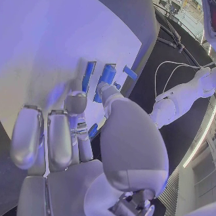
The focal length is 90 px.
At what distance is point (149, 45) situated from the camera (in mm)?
417

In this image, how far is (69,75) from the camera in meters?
0.107

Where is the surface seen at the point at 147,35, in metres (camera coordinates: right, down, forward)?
(0.178, -0.243, 0.312)

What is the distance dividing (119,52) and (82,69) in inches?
4.34

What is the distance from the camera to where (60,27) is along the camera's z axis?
0.065 m

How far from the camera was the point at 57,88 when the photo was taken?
100 millimetres

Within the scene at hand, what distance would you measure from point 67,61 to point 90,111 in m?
0.145

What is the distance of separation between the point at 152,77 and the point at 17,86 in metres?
0.781

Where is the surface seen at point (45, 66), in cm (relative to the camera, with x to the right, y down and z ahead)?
(-6.3, -3.5, 7.2)

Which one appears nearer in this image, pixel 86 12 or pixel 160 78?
pixel 86 12

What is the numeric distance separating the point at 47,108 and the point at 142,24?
303 millimetres

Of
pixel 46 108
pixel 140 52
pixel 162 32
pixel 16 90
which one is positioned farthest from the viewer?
pixel 162 32

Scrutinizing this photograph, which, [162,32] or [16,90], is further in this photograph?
[162,32]

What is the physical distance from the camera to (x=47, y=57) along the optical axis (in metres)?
0.069

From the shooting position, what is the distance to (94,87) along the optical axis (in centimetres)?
17.4

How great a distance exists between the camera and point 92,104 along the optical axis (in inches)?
8.30

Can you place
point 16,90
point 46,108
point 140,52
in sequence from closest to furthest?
point 16,90
point 46,108
point 140,52

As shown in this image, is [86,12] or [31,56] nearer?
[31,56]

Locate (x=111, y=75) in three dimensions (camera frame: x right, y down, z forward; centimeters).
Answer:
(0.8, -4.6, 15.5)

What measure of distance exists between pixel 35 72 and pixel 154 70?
772mm

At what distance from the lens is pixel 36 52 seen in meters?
0.057

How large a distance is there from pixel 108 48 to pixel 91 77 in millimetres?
52

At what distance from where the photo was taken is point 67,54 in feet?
0.287
